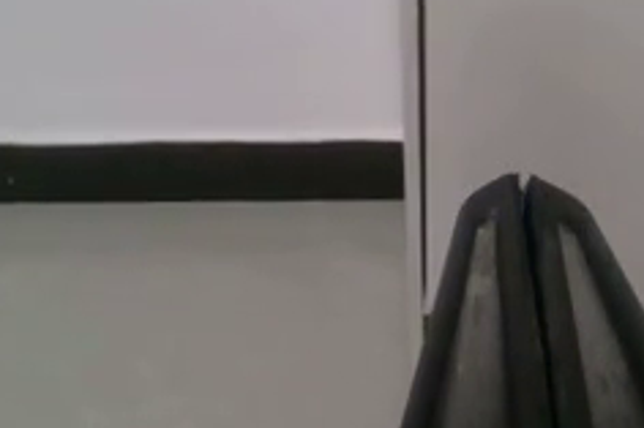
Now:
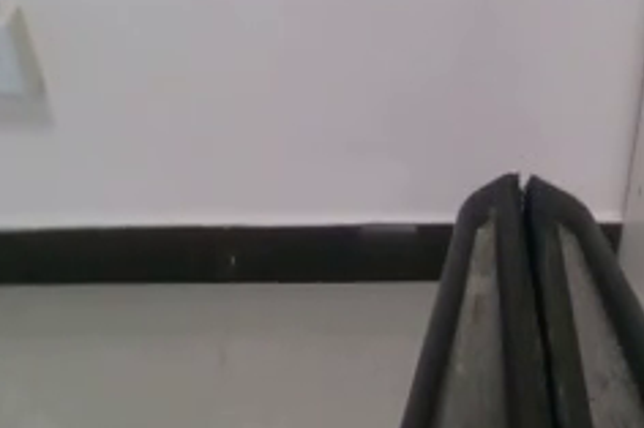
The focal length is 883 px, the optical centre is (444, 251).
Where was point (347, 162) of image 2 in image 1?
[98, 76]
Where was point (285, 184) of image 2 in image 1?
[36, 99]
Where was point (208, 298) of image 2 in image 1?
out of view
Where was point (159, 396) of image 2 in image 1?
out of view
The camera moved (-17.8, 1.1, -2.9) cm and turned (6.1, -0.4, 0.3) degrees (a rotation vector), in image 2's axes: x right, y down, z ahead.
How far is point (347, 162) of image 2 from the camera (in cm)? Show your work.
In image 1: (98, 76)
Lens distortion: small
Corrected for the turn = (98, 76) rotated by (-6.1, 0.4, -0.3) degrees = (110, 174)
Shift in x = 110 - 347 = -237 px
Pixels from centre = 110 - 444 = -334 px
Depth = (focal length × move right - pixels from centre × move ahead) / shift = (883 × (-17.8) - (-334) × (-2.9)) / (-237) = (-15717.4 - 968.6) / (-237) = -16686 / (-237) = 70.4 cm
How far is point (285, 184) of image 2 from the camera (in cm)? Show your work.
In image 1: (36, 99)
Lens distortion: small
Corrected for the turn = (36, 99) rotated by (-6.1, 0.4, -0.3) degrees = (48, 197)
Shift in x = 48 - 285 = -237 px
Pixels from centre = 48 - 444 = -396 px
Depth = (focal length × move right - pixels from centre × move ahead) / shift = (883 × (-17.8) - (-396) × (-2.9)) / (-237) = (-15717.4 - 1148.4) / (-237) = -16865.8 / (-237) = 71.2 cm
